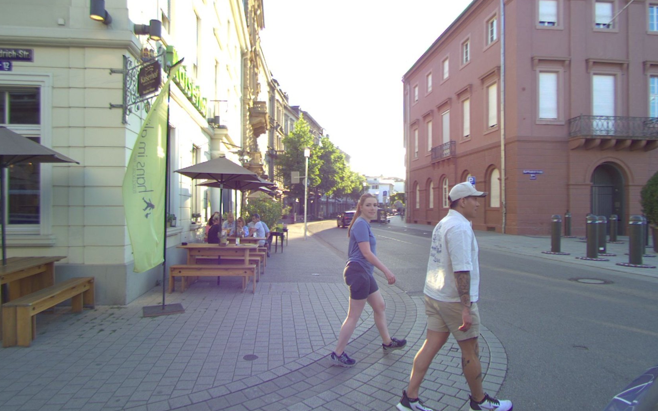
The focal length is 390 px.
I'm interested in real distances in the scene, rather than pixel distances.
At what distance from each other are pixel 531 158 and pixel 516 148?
90 centimetres

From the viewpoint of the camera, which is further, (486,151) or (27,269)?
(486,151)

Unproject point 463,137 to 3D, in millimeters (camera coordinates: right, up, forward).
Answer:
(9350, 4610, 27850)

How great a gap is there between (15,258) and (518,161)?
72.2 ft

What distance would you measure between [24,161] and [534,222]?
2240 cm

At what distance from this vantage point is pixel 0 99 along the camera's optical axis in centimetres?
626

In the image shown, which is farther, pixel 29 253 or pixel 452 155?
pixel 452 155

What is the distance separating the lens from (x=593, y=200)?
71.8 ft

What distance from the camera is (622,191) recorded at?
74.9 ft

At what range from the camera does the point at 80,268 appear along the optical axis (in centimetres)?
587

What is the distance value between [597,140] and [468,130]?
25.6 feet

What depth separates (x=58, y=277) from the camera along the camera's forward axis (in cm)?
583

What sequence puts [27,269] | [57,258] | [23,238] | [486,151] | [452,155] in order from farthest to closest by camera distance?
1. [452,155]
2. [486,151]
3. [23,238]
4. [57,258]
5. [27,269]

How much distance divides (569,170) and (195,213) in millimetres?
19934

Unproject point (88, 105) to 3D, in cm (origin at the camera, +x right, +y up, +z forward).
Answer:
(-375, 149, 593)

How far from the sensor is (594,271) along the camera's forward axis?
30.3 feet

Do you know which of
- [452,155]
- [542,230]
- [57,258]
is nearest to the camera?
[57,258]

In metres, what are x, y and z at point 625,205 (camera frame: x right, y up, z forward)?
(16.52, 0.03, 22.64)

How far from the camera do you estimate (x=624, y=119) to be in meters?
22.4

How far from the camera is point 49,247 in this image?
5.88 meters

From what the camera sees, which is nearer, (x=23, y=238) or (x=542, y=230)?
(x=23, y=238)

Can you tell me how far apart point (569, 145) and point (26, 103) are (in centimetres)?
2393

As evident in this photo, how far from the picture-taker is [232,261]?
324 inches
